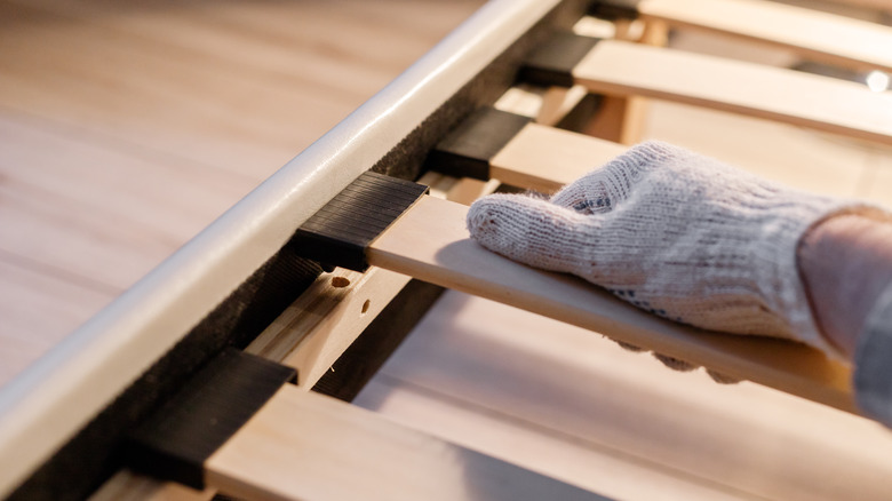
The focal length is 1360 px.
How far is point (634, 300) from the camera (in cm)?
76.6
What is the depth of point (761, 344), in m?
0.748
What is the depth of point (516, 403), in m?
1.039
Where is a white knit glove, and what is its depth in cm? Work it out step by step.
Location: (670, 238)
Edges: (475, 204), (794, 262)
Apparent size = √((794 − 475)² + (262 − 204)²) = 324 px
Real size ≈ 18.0 cm
Depth = focal length × real size / apparent size = 1360 × 18.0 / 324 = 75.6 cm
